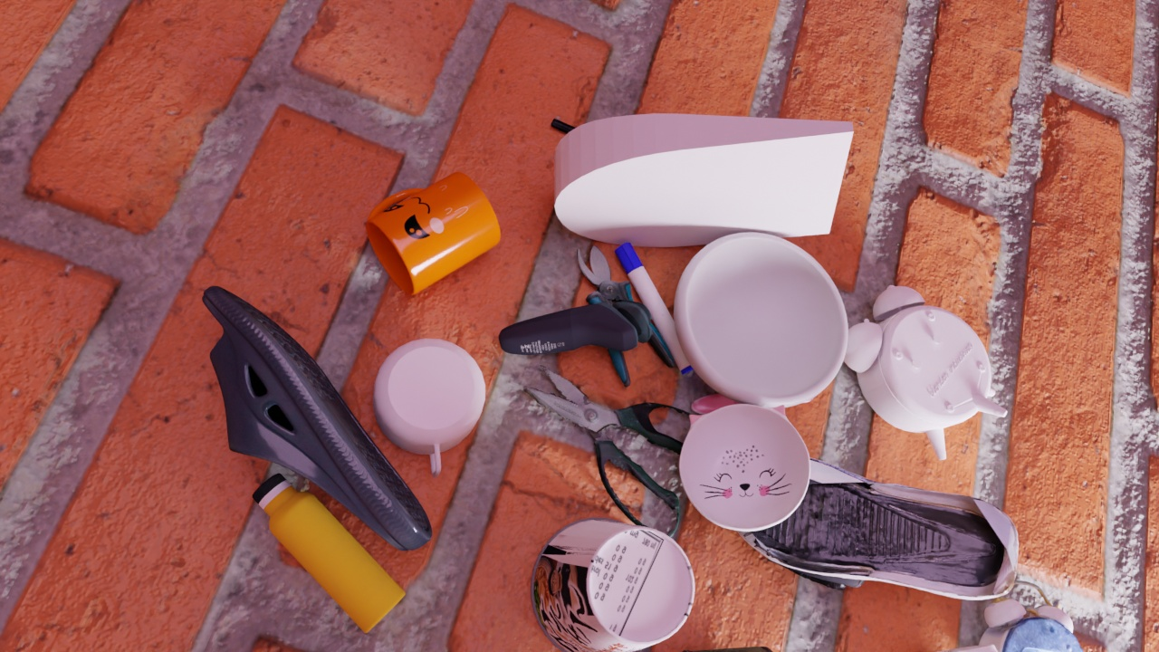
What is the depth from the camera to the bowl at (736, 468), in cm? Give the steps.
Edges: (678, 468), (810, 468)
True span across the line of sight ≈ 11.9 cm
Span in pixels = 810 - 678 = 132 px
Focal length ≈ 830 px
Depth = focal length · true span / span in pixels = 830 · 11.9 / 132 = 74.8 cm
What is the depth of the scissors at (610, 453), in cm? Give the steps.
Edges: (527, 389), (678, 533)
True span across the line of sight ≈ 19.4 cm
Span in pixels = √((678 - 527)² + (533 - 389)²) = 209 px
Depth = focal length · true span / span in pixels = 830 · 19.4 / 209 = 77.0 cm
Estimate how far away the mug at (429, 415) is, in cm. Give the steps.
Edges: (465, 349), (393, 442)
True span across the line of sight ≈ 10.1 cm
Span in pixels = √((465 - 393)² + (442 - 349)²) = 118 px
Depth = focal length · true span / span in pixels = 830 · 10.1 / 118 = 71.0 cm
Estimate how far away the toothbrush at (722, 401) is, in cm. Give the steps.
Edges: (691, 407), (785, 407)
True span across the line of sight ≈ 9.3 cm
Span in pixels = 785 - 691 = 94 px
Depth = focal length · true span / span in pixels = 830 · 9.3 / 94 = 82.1 cm
